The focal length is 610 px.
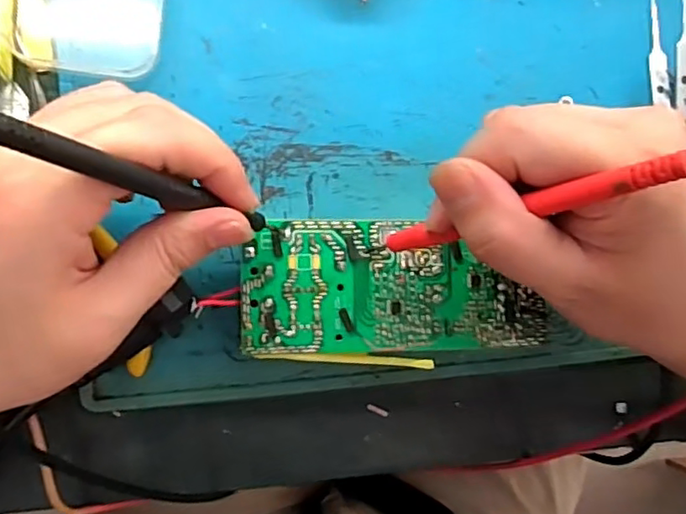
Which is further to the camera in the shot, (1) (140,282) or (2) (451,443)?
(2) (451,443)

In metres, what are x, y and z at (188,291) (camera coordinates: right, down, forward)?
(-0.067, 0.015, 0.265)

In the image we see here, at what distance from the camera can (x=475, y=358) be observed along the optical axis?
0.288 meters

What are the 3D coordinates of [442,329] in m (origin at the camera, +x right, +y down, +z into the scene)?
(0.043, 0.031, 0.262)

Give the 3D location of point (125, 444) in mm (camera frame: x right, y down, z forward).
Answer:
(-95, 82, 265)

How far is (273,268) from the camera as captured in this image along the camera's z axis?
0.254 meters

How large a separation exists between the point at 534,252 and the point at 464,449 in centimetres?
13.5

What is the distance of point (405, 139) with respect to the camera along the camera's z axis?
28.7 centimetres

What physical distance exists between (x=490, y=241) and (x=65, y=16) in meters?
0.211

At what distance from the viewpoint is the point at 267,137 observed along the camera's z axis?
0.279m

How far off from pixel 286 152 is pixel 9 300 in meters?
0.142

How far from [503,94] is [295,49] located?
0.332 ft

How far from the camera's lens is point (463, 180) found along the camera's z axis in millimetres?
185

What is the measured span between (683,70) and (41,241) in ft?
0.933

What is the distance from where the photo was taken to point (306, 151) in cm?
28.0

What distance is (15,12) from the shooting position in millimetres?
263

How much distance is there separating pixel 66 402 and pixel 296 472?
105mm

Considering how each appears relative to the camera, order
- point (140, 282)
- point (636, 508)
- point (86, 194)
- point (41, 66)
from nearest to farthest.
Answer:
1. point (86, 194)
2. point (140, 282)
3. point (41, 66)
4. point (636, 508)

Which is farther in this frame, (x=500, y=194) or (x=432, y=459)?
(x=432, y=459)

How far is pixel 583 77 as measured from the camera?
0.989 ft

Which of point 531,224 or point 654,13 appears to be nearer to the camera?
point 531,224

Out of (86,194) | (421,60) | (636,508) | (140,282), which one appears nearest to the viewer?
(86,194)

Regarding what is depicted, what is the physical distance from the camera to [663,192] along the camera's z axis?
0.564 feet
